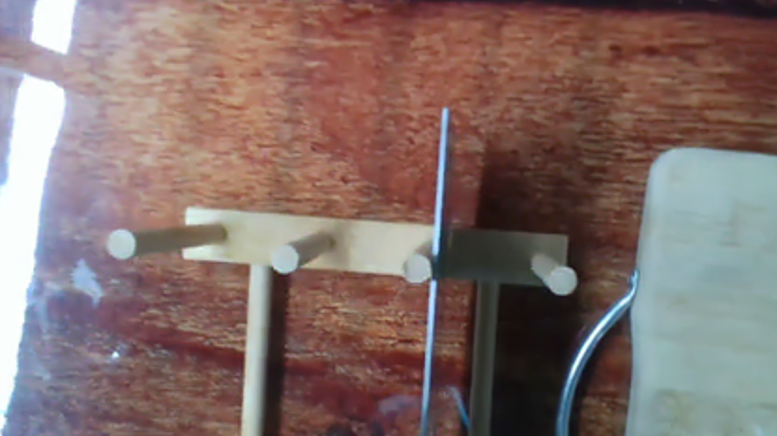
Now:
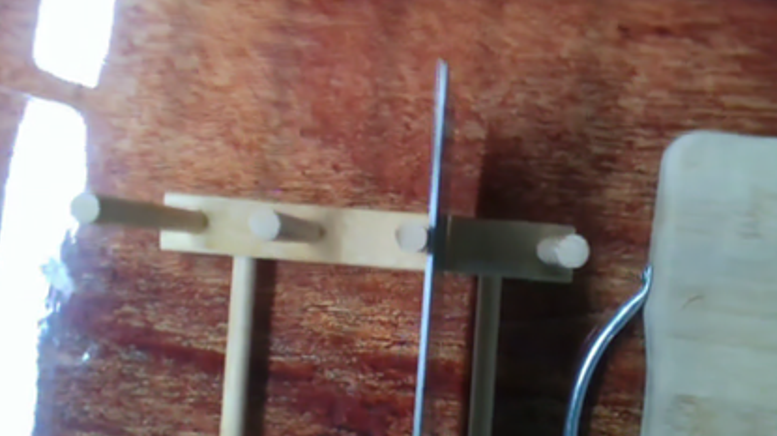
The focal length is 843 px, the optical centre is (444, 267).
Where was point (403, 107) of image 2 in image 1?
[407, 123]
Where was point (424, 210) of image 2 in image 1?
[426, 222]
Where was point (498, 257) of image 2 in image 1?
[496, 264]
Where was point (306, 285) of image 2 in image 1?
[317, 288]
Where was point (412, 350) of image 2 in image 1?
[417, 349]
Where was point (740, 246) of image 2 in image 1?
[720, 253]
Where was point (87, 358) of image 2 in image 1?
[116, 356]
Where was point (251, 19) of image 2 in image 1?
[265, 41]
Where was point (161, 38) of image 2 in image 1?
[180, 59]
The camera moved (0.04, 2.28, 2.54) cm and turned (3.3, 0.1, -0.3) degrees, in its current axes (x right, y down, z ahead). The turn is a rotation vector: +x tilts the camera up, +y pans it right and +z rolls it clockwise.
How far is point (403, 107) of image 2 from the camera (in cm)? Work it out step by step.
Match in image 1: (407, 123)
Lens distortion: small
With the camera's turn undone = (407, 123) rotated by (-3.3, -0.1, 0.3) degrees = (406, 172)
Parallax in y = 172 - 107 = 65 px
Pixels from centre = 172 - 267 = -95 px
Depth = (focal length × move down - pixels from centre × move ahead) / parallax = (843 × 2.28 - (-95) × 2.54) / 65 = (1922.04 - (-241.3)) / 65 = 2163.34 / 65 = 33.3 cm
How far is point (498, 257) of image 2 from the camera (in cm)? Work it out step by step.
Match in image 1: (496, 264)
Lens distortion: small
With the camera's turn undone = (496, 264) rotated by (-3.3, -0.1, 0.3) degrees = (494, 313)
Parallax in y = 313 - 257 = 56 px
Pixels from centre = 313 - 267 = 46 px
Depth = (focal length × move down - pixels from centre × move ahead) / parallax = (843 × 2.28 - 46 × 2.54) / 56 = (1922.04 - 116.84) / 56 = 1805.2 / 56 = 32.2 cm
